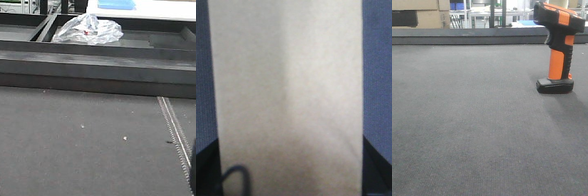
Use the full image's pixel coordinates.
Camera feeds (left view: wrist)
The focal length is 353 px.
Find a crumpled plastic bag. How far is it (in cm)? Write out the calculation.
Location: (90, 31)
Opposite edges: (60, 29), (121, 29)
Span in the image = 121 - 60 = 61 px
Physical span ~ 29.6 cm
Distance from the camera = focal length * physical span / span in the image = 353 * 29.6 / 61 = 171.3 cm
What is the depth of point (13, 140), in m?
0.698
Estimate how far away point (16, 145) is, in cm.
68.0
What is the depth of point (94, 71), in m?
0.895
